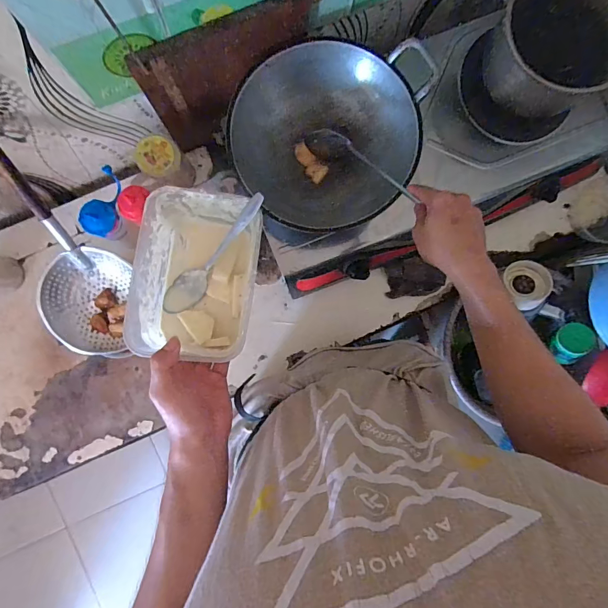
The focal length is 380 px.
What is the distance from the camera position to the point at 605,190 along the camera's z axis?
32.90 inches

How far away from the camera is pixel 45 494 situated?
137.9 cm

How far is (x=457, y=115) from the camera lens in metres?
0.736

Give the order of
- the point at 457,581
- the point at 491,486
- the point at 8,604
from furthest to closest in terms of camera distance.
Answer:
the point at 8,604 > the point at 491,486 > the point at 457,581

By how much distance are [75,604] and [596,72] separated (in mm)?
2145

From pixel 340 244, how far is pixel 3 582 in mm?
1762

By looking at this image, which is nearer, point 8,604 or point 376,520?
point 376,520

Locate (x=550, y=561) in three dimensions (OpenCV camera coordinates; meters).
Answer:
(0.108, 0.113, 0.168)

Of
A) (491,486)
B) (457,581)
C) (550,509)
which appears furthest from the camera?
(491,486)

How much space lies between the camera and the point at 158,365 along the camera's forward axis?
353 mm

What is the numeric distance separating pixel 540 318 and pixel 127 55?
849 millimetres

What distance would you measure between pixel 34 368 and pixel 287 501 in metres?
0.776

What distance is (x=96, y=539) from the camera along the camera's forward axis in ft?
4.736

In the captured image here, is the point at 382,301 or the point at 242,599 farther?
the point at 382,301

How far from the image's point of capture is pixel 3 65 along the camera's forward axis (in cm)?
46.0

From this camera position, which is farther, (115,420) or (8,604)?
(8,604)

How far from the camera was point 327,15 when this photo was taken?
613mm

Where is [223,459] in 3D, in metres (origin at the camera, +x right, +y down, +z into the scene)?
(-0.082, 0.158, 0.390)

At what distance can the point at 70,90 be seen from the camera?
54.5 centimetres

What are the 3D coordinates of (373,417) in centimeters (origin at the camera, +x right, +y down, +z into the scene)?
(6.2, 10.2, 34.1)

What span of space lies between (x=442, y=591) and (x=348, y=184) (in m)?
0.630

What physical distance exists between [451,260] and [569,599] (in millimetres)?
332

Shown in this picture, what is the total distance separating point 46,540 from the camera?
1394mm
